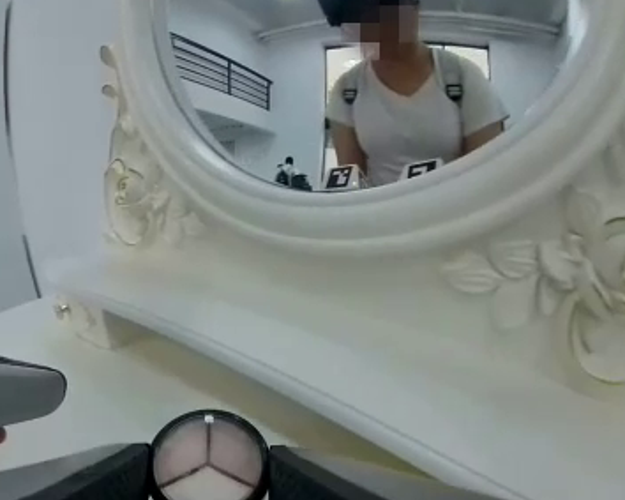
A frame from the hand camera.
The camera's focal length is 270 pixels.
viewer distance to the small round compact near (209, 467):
2.8 in
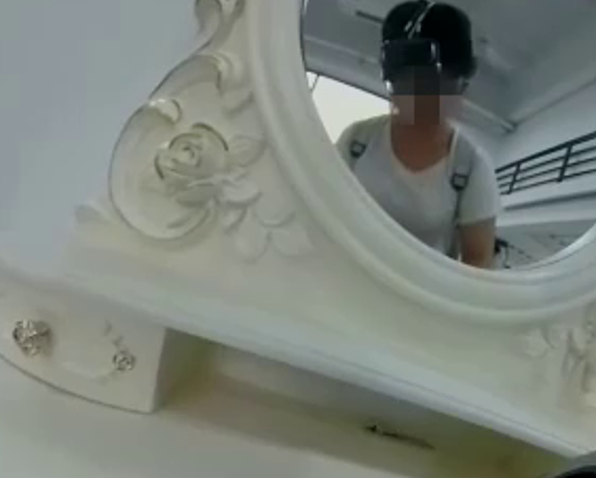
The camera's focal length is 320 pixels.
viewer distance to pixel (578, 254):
11.4 in
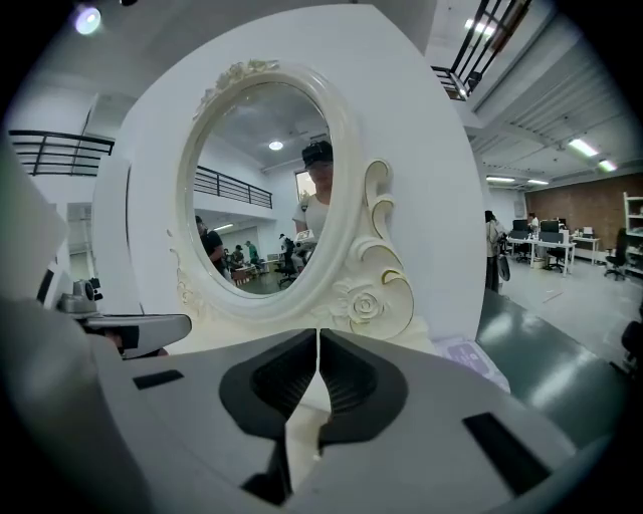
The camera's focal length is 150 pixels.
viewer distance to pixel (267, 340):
3.4 in
